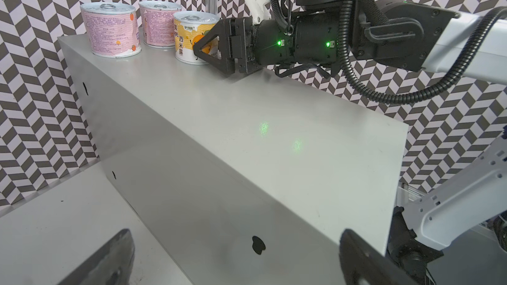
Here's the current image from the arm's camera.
1. Can you tell me the distance from the gripper's fingers to the pink-labelled can seen at [110, 19]?
12.9 in
2. Compute the displacement from the fingertips to the yellow can seen at [194, 23] in the end-effector frame.
left: 2.0 in, up: 2.8 in, forward: 10.9 in
